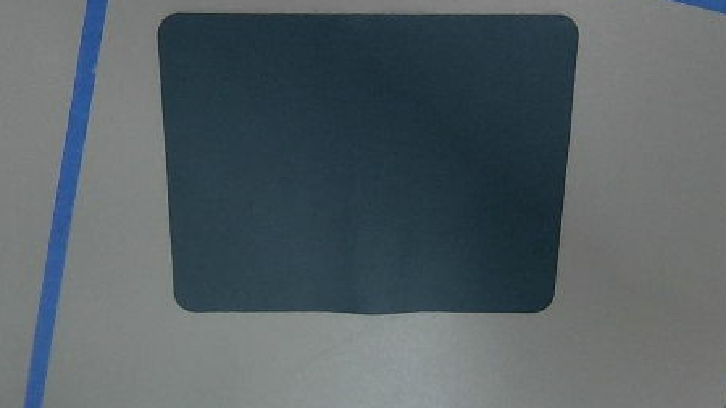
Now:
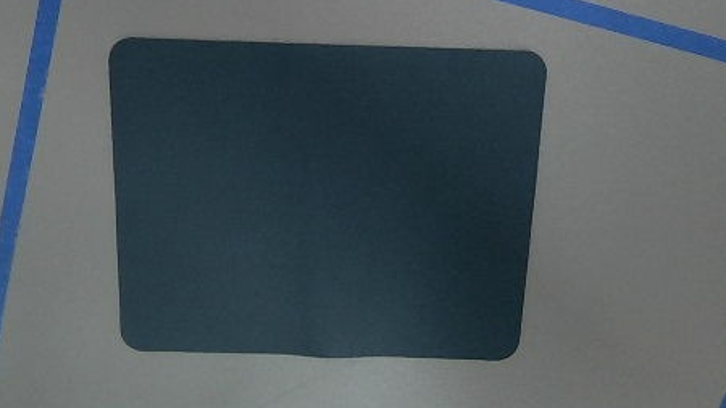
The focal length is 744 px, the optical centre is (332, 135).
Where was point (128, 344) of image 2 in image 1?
[181, 305]
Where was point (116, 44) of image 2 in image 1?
[165, 19]
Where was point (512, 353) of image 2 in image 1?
[547, 305]
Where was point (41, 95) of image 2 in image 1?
[93, 71]
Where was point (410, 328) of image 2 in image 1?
[449, 284]
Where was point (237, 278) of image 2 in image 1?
[284, 240]
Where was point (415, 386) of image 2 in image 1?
[455, 339]
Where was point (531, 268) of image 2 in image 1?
[565, 224]
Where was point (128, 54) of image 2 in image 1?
[176, 28]
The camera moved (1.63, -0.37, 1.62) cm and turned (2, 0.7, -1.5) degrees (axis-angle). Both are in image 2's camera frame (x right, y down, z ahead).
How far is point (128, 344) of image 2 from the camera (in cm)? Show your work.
In image 1: (181, 305)
Lens distortion: small
Without the rotation = (181, 305) rotated by (-2, -0.7, 1.5) degrees = (165, 329)
Shift in x = 165 - 128 = 37 px
Pixels from centre = 165 - 332 = -167 px
Depth = (focal length * move right - pixels from centre * move ahead) / shift = (744 * 1.63 - (-167) * 1.62) / 37 = (1212.72 - (-270.54)) / 37 = 1483.26 / 37 = 40.1 cm
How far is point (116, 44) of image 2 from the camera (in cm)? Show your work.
In image 1: (165, 19)
Lens distortion: small
Without the rotation = (165, 19) rotated by (-2, -0.7, 1.5) degrees = (159, 41)
Shift in x = 159 - 116 = 43 px
Pixels from centre = 159 - 332 = -173 px
Depth = (focal length * move right - pixels from centre * move ahead) / shift = (744 * 1.63 - (-173) * 1.62) / 43 = (1212.72 - (-280.26)) / 43 = 1492.98 / 43 = 34.7 cm
